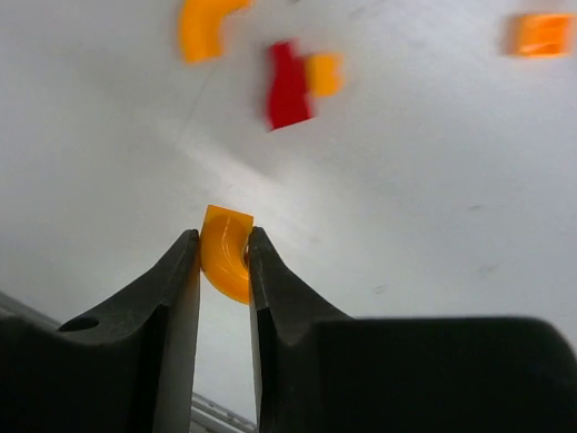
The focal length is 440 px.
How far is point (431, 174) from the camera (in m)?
0.197
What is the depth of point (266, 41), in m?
0.180
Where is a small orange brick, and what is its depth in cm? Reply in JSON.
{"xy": [544, 36], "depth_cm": 17.1}
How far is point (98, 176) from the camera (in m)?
0.208
